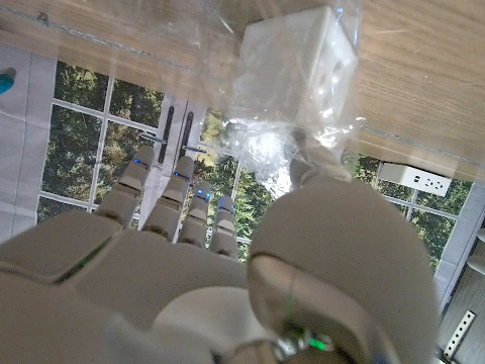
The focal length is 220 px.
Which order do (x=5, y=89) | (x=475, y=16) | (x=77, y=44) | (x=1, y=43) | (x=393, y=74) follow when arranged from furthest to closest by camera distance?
(x=1, y=43) > (x=77, y=44) > (x=5, y=89) > (x=393, y=74) > (x=475, y=16)

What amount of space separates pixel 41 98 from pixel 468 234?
3.857 ft

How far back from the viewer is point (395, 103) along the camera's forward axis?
0.213m

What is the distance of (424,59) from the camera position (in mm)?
138

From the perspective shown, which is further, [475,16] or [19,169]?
[19,169]

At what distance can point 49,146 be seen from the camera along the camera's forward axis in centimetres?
48.1

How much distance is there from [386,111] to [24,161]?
68.4 centimetres

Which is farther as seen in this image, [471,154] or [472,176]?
[472,176]

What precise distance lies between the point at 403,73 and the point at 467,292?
198.2 cm

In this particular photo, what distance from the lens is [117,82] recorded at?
489mm

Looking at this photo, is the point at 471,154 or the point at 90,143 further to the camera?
the point at 90,143

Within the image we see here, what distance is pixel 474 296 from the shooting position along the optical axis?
1.467 m

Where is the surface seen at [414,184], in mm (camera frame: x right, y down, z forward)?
(423, 7, 595)

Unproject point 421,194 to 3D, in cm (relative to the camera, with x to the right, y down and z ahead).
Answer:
(50.4, 3.5, 68.1)

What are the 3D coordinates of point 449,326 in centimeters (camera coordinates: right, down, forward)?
(132.2, 86.2, 153.7)

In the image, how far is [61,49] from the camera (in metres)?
0.338

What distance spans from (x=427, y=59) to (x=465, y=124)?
5.15 inches

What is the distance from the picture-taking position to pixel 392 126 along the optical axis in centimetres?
29.2

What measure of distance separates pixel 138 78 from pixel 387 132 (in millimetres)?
424

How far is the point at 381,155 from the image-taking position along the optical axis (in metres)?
0.570

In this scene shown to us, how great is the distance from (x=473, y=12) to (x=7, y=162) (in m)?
0.727

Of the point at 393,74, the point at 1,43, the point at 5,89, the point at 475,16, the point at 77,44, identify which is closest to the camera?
the point at 475,16

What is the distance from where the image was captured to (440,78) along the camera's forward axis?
0.153m
